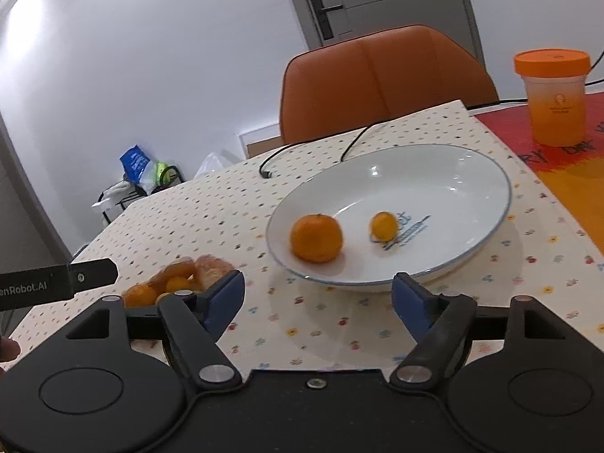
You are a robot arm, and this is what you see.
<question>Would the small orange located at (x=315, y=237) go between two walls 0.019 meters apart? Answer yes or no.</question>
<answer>No</answer>
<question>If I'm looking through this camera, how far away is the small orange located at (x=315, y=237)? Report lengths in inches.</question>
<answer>10.1 inches</answer>
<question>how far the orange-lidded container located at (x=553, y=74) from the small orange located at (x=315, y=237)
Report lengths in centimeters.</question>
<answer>30.0 centimeters</answer>
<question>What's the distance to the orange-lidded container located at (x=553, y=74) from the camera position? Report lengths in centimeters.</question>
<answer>27.5 centimeters</answer>
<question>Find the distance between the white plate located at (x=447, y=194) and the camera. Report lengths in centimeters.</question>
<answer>29.5 centimeters</answer>
